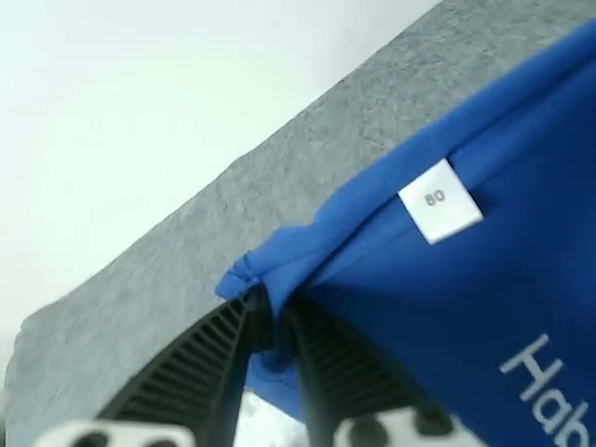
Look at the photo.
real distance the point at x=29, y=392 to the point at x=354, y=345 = 51.2 cm
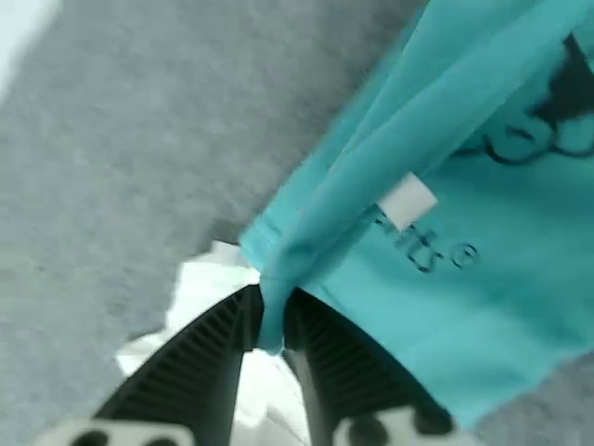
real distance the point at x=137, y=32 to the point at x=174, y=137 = 7.1 cm
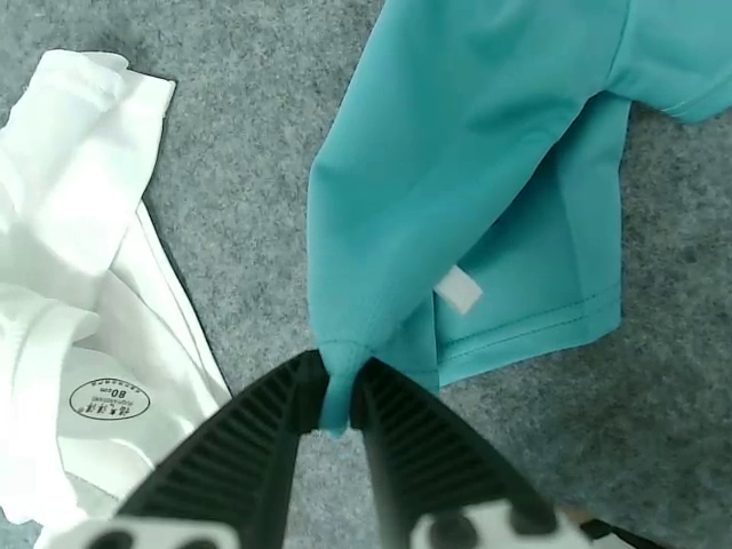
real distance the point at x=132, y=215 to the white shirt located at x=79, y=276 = 3.8 cm
